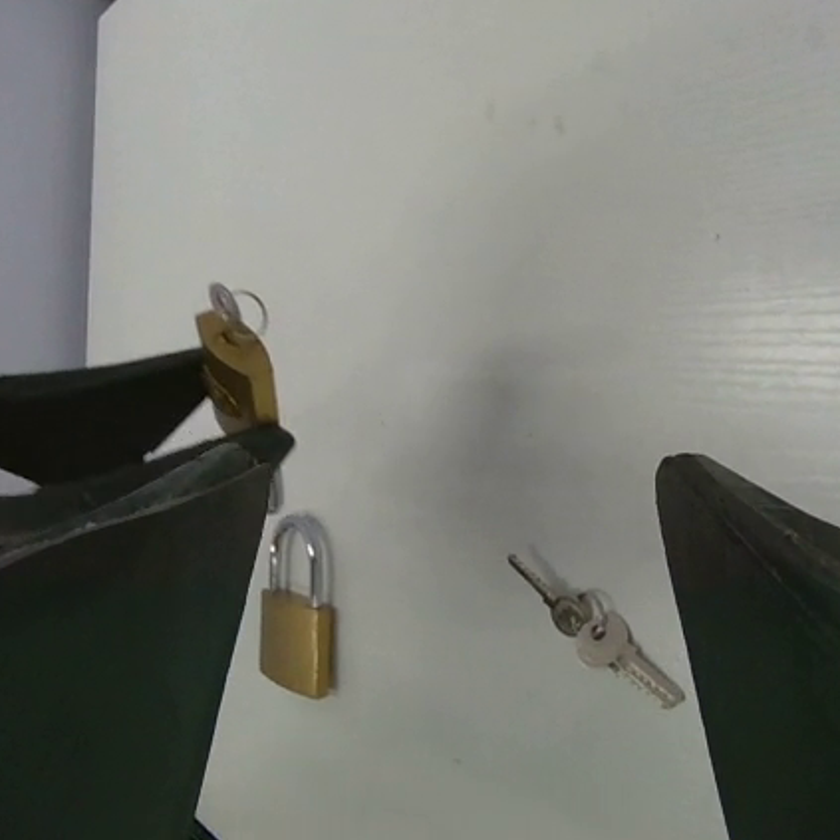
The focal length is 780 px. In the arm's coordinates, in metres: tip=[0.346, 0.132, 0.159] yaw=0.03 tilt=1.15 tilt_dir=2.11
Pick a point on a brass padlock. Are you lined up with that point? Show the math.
Brass padlock: at (298, 622)
Where the gripper would land if lowered straight down: (807, 440)
Offset right in the picture ≈ -0.290 m
Offset up in the picture ≈ -0.115 m
Picture right, in the arm's axes = (cos(yaw), sin(yaw)) = (cos(0.03), sin(0.03)) = (1.000, 0.030)
Picture up, in the arm's axes = (-sin(yaw), cos(yaw)) = (-0.030, 1.000)
Move = offset right × picture right + offset up × picture up = -0.290 × (1.000, 0.030) + (-0.115) × (-0.030, 1.000) = (-0.287, -0.124) m
Goal = tip + move = (0.346, 0.132) + (-0.287, -0.124) = (0.059, 0.008) m
Distance to move = √((-0.287)² + (-0.124)²) = 0.313 m
Lined up (within 0.02 m)? 0.313 ≥ 0.02, so no
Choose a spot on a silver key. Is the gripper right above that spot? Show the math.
Silver key: at (606, 646)
Where the gripper would land if lowered straight down: (807, 440)
Offset right in the picture ≈ -0.078 m
Offset up in the picture ≈ -0.083 m
Picture right, in the arm's axes = (cos(yaw), sin(yaw)) = (cos(0.03), sin(0.03)) = (1.000, 0.030)
Picture up, in the arm's axes = (-sin(yaw), cos(yaw)) = (-0.030, 1.000)
Move = offset right × picture right + offset up × picture up = -0.078 × (1.000, 0.030) + (-0.083) × (-0.030, 1.000) = (-0.076, -0.085) m
Goal = tip + move = (0.346, 0.132) + (-0.076, -0.085) = (0.270, 0.047) m
Distance to move = √((-0.076)² + (-0.085)²) = 0.114 m
Lined up (within 0.02 m)? 0.114 ≥ 0.02, so no
